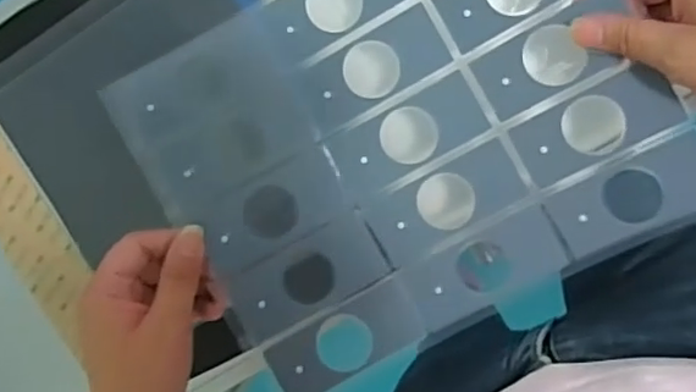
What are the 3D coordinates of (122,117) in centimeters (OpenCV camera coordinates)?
(-13.5, -4.8, 42.3)

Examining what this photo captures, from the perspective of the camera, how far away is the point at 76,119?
1.709 ft

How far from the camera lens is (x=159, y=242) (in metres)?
0.43

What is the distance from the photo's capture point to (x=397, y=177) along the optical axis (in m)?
0.43

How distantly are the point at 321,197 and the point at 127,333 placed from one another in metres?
0.13

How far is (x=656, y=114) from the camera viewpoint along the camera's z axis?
1.227 feet

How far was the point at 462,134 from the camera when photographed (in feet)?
1.36

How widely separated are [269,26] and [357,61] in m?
0.06

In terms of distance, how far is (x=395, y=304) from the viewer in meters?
0.44

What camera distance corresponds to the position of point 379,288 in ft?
1.44

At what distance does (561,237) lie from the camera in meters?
0.41

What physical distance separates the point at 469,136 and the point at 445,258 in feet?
0.26

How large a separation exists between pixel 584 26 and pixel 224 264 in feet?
0.83

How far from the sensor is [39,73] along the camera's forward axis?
516mm

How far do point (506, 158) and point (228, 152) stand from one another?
16.9 centimetres

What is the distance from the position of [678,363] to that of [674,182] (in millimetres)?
102

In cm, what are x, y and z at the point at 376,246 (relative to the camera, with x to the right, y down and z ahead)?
(1.9, 3.0, 43.9)

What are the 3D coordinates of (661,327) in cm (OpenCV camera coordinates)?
(17.8, 7.4, 39.3)

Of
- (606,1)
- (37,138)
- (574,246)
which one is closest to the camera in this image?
(606,1)

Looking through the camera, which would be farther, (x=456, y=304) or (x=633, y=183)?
(x=456, y=304)

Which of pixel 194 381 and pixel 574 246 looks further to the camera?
pixel 194 381

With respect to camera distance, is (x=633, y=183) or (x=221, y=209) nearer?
(x=633, y=183)

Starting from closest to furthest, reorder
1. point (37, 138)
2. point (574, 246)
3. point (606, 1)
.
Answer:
1. point (606, 1)
2. point (574, 246)
3. point (37, 138)
